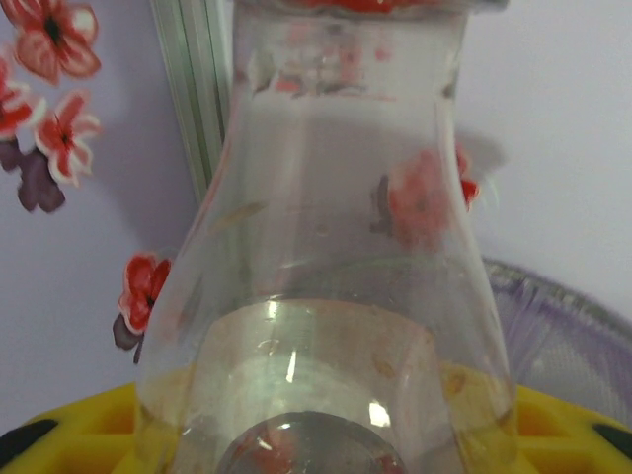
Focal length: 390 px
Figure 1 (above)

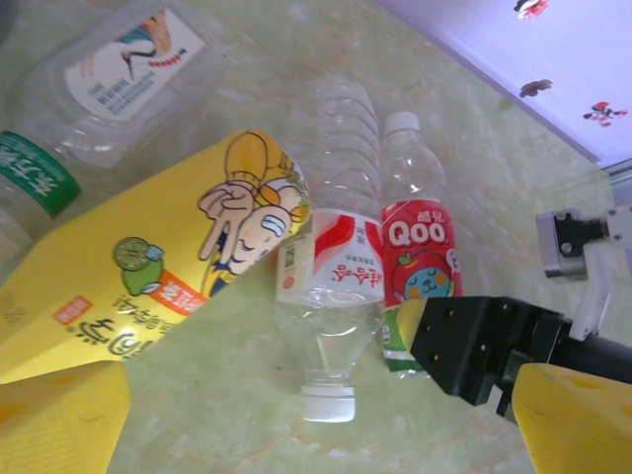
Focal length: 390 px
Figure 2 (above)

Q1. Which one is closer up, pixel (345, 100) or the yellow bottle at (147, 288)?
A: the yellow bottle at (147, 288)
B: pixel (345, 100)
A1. A

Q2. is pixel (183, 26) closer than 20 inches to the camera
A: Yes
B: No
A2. A

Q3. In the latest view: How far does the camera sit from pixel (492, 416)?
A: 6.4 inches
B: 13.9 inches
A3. B

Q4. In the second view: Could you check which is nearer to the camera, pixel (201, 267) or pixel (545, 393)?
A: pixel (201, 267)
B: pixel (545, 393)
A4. B

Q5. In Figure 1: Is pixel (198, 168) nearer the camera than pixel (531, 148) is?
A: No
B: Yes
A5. A

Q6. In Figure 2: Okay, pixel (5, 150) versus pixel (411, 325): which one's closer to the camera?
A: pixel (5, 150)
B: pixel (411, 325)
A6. A

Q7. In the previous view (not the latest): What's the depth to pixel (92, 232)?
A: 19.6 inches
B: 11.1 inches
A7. B

